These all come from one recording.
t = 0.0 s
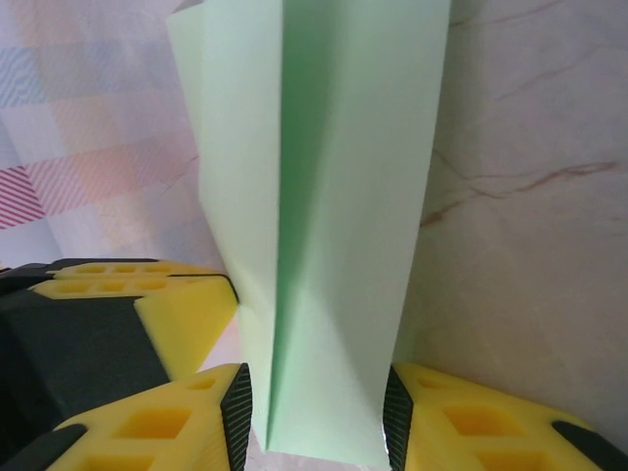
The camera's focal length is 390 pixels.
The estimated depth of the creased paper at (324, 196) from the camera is 8.9 cm.
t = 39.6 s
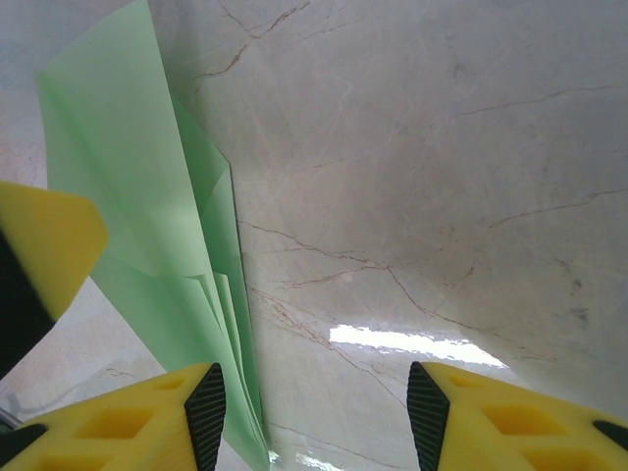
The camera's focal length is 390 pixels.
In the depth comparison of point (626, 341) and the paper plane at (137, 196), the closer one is point (626, 341).
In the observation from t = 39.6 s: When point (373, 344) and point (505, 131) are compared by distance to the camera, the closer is point (505, 131).
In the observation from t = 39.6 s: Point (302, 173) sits 12.8 cm from the camera.
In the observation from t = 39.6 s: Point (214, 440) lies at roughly 8.7 cm from the camera.
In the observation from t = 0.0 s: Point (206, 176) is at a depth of 12.5 cm.
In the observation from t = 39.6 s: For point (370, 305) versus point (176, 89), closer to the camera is point (370, 305).
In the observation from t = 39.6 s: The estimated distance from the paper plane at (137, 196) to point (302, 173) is 7.7 cm.
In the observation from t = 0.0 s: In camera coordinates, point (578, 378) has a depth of 6.3 cm.
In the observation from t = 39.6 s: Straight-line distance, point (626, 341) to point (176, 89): 16.6 cm.
